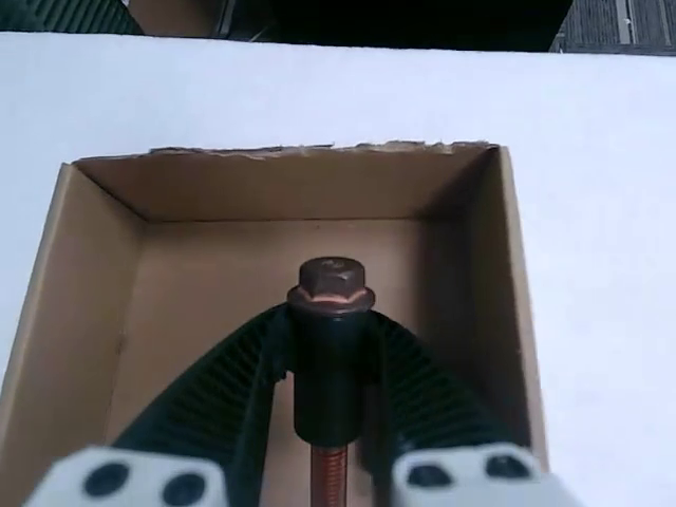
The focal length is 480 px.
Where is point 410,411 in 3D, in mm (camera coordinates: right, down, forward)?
(14, 31, 91)

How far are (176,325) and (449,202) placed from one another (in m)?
0.126

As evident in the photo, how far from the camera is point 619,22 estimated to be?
94.5 centimetres

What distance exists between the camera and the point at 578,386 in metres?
0.179

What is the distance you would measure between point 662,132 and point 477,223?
10.0 centimetres

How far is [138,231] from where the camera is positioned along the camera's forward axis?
0.694ft

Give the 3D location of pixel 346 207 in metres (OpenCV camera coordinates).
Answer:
(0.006, -0.018, 0.204)

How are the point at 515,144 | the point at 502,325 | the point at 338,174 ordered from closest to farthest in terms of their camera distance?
the point at 502,325 → the point at 338,174 → the point at 515,144

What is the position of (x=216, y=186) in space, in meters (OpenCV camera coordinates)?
(-0.047, -0.025, 0.190)

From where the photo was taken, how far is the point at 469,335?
7.36 inches

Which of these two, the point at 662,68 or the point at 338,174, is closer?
the point at 338,174

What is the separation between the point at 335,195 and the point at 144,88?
0.428 ft

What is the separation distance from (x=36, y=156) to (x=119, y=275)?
0.097 metres

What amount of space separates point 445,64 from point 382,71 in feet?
0.100

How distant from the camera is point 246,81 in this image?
0.246m

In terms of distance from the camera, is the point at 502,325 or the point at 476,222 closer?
the point at 502,325

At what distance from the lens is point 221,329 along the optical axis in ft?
0.659

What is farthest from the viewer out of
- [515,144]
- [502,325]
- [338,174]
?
[515,144]

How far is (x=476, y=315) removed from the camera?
0.184 meters

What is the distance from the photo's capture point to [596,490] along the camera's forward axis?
0.547 ft

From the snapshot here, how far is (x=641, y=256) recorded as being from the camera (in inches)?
7.58

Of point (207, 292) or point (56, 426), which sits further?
point (207, 292)

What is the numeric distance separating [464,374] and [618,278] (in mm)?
73
